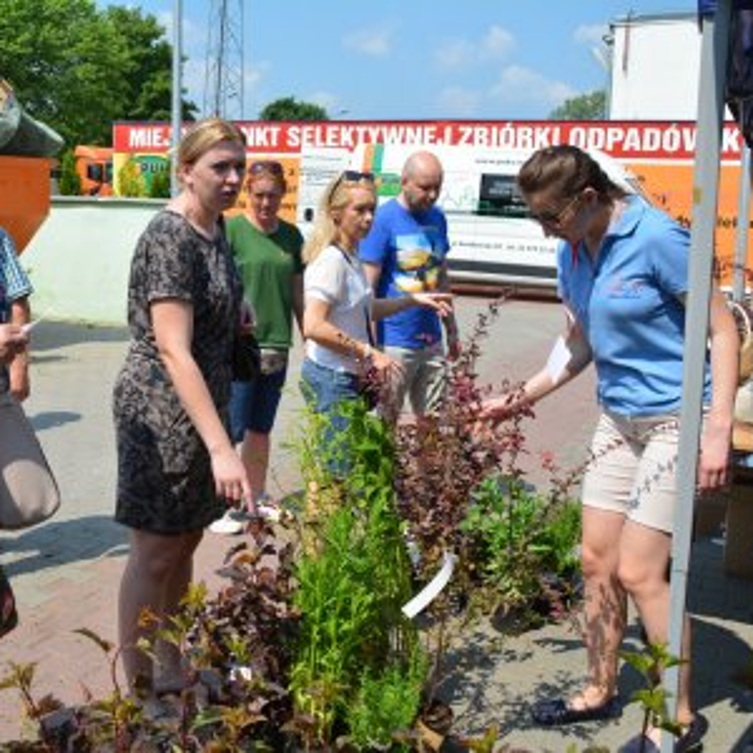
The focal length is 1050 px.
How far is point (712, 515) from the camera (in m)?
5.285
